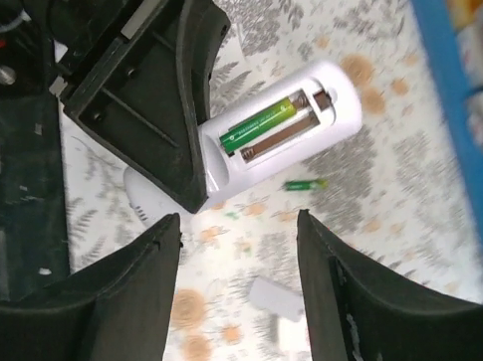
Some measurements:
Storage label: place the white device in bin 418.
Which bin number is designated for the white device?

Bin 418.

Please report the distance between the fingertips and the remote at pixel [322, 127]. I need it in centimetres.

8.1 cm

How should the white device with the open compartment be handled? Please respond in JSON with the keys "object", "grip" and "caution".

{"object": "white device with open compartment", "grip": "hold gently by the outer sides of the casing", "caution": "keep the open compartment facing up so that its contents do not fall out"}

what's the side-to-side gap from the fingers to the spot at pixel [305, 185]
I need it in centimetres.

right: 6.8 cm

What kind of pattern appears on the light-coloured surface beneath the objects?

The surface bears a scattered pattern of orange-brown and greyish spots or motifs.

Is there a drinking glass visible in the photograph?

No, there is not.

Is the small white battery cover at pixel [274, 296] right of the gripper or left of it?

right

